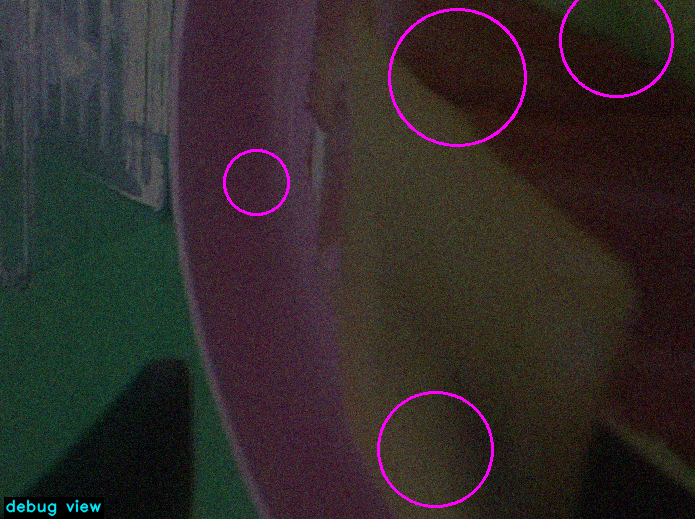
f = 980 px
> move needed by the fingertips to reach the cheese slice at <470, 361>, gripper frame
15 mm to the right, 19 mm up and 17 mm back to reach the cheese slice at <470, 361>.
